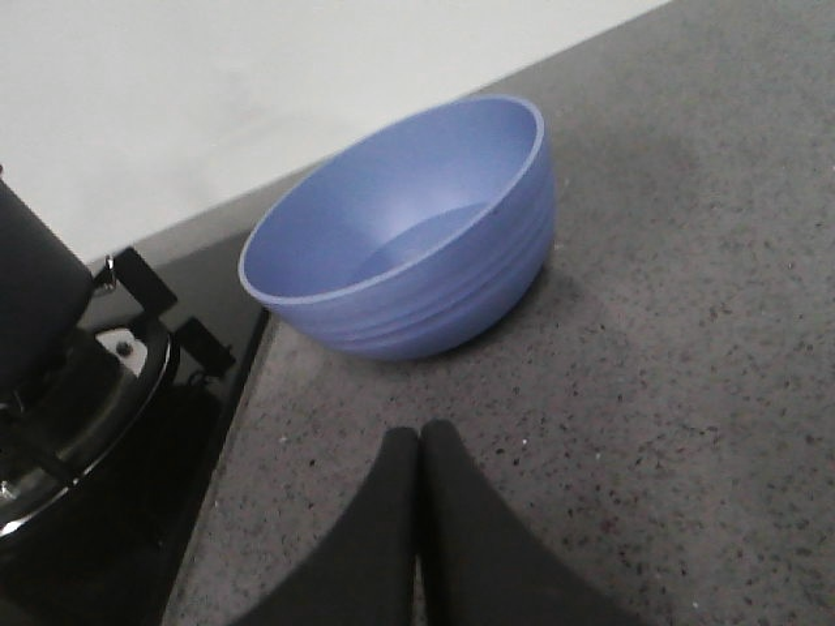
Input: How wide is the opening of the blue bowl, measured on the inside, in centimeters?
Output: 14 cm
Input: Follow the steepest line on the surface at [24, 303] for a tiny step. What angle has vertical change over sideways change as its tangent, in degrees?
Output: 87°
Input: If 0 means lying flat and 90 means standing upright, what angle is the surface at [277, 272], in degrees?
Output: 80°
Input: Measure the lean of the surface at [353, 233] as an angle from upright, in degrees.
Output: 15°
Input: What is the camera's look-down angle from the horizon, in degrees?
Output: 34°
